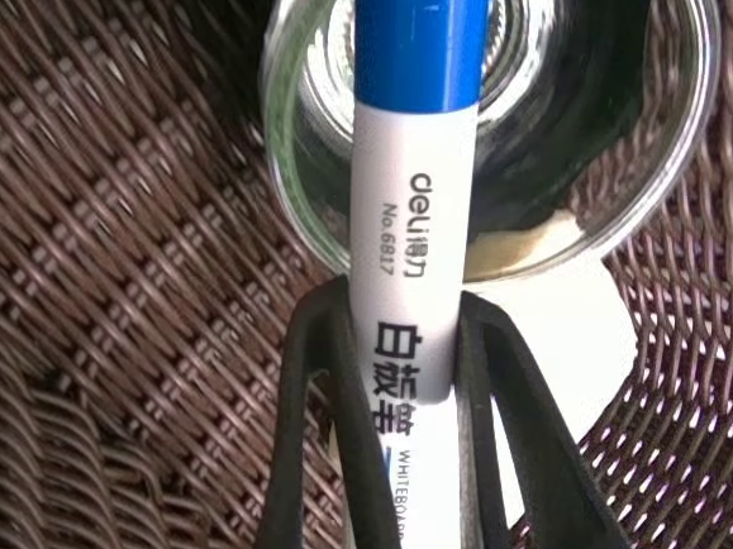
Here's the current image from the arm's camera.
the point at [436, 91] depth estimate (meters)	0.10
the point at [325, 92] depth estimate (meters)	0.15
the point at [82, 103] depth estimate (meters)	0.15
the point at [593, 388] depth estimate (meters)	0.27
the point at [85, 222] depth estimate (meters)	0.16
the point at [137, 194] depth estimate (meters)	0.17
